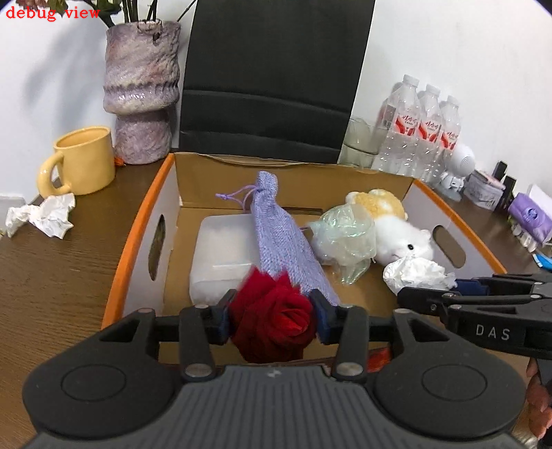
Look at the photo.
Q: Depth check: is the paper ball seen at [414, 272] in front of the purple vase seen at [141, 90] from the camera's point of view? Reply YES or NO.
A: YES.
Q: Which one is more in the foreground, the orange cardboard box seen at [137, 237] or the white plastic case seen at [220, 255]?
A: The orange cardboard box.
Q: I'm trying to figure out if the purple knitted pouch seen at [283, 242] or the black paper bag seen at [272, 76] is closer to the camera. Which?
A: The purple knitted pouch.
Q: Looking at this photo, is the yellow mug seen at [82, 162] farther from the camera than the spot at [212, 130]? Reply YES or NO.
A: NO.
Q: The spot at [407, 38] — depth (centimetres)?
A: 35.8 cm.
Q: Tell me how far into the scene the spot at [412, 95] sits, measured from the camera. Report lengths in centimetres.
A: 40.6 cm.
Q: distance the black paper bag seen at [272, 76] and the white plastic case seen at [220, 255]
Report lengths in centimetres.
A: 27.6 cm.
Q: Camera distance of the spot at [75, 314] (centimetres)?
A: 16.3 cm.
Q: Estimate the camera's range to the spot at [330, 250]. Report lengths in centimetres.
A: 21.8 cm.
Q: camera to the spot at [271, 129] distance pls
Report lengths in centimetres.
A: 36.9 cm.
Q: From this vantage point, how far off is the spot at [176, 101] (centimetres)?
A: 35.9 cm.
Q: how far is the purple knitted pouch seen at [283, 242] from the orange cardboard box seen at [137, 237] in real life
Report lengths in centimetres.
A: 10.9 cm.
